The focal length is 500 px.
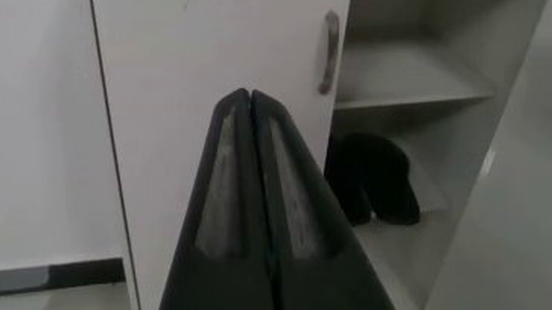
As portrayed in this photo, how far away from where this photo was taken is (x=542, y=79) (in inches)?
22.00

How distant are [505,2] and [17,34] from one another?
60.0cm

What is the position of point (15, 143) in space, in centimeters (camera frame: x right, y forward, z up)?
(-39.6, 71.3, 1.6)

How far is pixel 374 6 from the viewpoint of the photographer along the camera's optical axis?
731 mm

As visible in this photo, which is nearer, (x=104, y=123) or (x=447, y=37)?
(x=104, y=123)

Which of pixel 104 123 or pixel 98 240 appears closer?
pixel 104 123

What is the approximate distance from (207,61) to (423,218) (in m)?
0.490

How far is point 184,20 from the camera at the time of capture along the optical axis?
42.1cm

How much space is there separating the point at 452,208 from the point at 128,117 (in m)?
0.474

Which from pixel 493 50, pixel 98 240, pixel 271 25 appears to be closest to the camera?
pixel 271 25

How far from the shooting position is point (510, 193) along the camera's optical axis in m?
0.638

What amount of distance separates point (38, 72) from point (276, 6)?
1.297ft

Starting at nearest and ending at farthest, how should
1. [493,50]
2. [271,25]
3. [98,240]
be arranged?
[271,25] < [493,50] < [98,240]

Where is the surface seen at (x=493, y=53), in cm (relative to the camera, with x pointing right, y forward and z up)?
(25.3, 61.6, 12.0)

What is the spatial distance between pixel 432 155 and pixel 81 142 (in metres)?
0.530

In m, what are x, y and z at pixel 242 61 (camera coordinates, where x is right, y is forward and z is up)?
(-0.032, 0.460, 0.087)

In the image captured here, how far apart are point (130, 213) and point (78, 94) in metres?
0.245

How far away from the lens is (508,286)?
0.687 meters

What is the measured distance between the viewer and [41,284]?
90.0 centimetres

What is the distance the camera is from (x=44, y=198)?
2.592ft

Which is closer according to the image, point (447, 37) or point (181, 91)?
point (181, 91)

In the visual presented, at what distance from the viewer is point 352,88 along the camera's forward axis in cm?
59.3

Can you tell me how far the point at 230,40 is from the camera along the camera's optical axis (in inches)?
17.47
